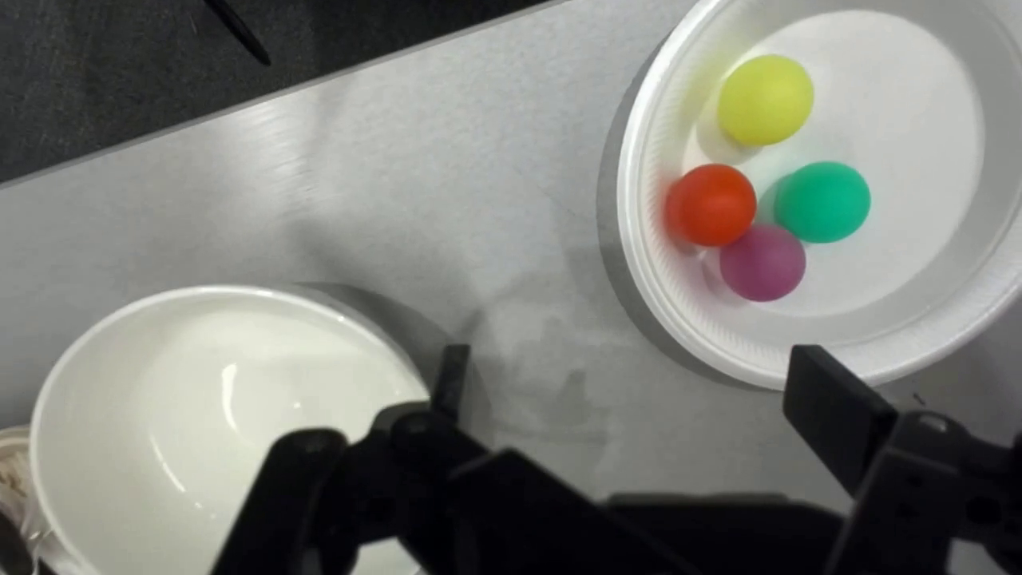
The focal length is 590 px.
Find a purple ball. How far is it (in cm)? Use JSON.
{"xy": [764, 258], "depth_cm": 27.0}
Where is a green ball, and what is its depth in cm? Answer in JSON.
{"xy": [821, 204], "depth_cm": 26.9}
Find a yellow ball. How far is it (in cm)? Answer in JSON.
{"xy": [764, 106], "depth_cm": 26.4}
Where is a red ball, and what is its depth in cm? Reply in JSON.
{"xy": [711, 198], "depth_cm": 26.3}
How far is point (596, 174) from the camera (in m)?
0.299
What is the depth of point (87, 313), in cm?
30.6
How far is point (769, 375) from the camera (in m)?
0.312
